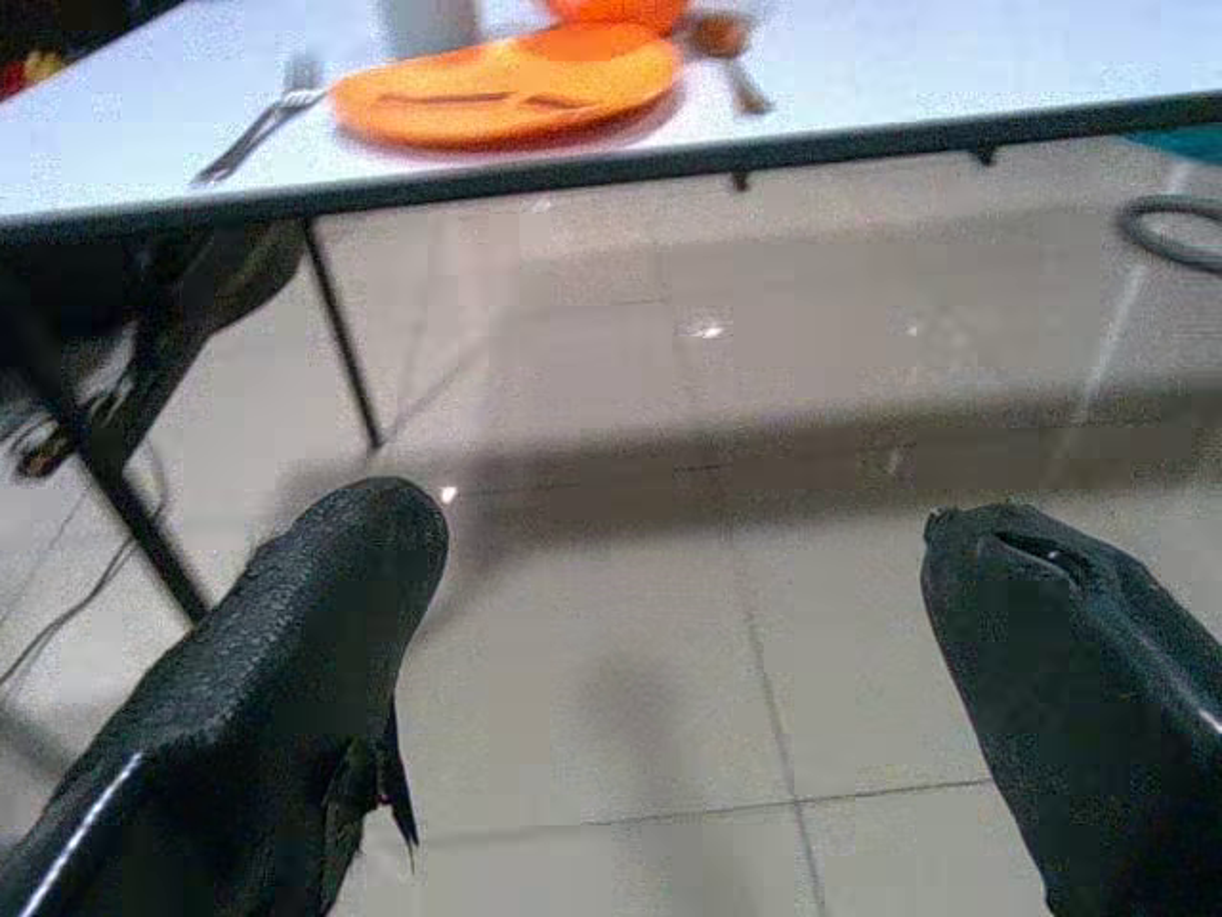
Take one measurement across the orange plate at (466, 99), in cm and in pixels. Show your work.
True size ≈ 22.1 cm
Edges: (347, 126), (677, 54)
Size in the image = √((677 - 347)² + (126 - 54)²) = 338 px
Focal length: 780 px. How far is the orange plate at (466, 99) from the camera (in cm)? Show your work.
Distance = focal length × true size / size in the image = 780 × 22.1 / 338 = 51.0 cm
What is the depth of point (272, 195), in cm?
43.7
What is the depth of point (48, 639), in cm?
101.4
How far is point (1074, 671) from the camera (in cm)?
7.1
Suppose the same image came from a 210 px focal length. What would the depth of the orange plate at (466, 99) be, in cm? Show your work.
Distance = focal length × true size / size in the image = 210 × 22.1 / 338 = 13.7 cm
